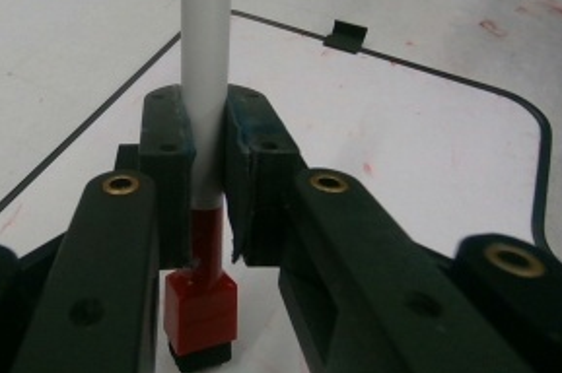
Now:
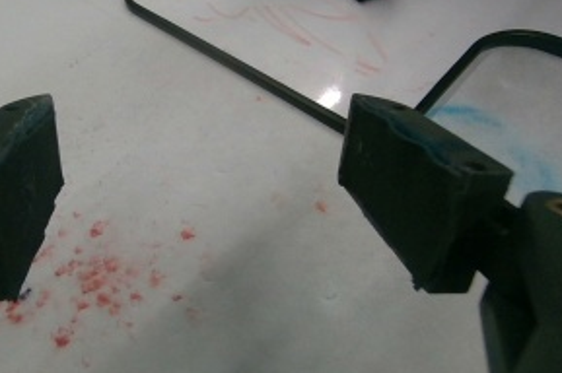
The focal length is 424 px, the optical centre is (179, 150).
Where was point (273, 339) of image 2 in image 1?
out of view
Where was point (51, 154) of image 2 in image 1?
on the gripper
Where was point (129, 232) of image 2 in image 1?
out of view
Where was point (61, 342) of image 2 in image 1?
out of view
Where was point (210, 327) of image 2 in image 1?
out of view
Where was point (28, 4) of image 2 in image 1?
out of view
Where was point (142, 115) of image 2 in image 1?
out of view
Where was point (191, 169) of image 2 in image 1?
out of view
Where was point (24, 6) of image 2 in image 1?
out of view
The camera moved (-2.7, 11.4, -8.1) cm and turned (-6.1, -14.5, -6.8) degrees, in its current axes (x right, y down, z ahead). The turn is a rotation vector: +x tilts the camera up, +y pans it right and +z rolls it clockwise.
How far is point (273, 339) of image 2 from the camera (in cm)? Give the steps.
Match in image 1: out of view, so can't triangulate
Estimated depth ≈ 12.0 cm
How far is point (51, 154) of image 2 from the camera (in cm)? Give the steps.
Match in image 1: it moves with the camera, so can't triangulate
Estimated depth ≈ 10.6 cm
